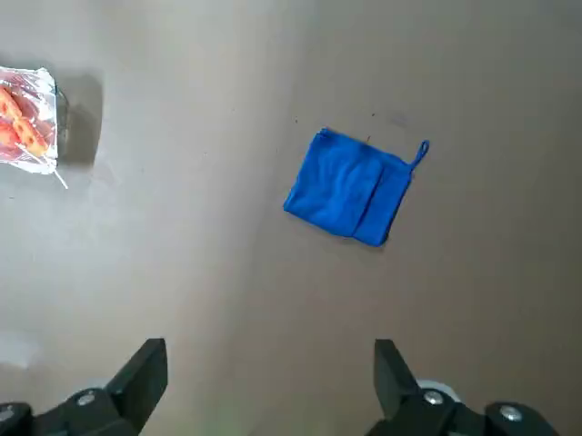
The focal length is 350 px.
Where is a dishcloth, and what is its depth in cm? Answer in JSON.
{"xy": [351, 186], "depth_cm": 56.4}
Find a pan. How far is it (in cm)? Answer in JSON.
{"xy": [27, 118], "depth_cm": 54.5}
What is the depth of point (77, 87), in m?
0.564
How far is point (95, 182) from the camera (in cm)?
58.6
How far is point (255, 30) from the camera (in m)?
0.543
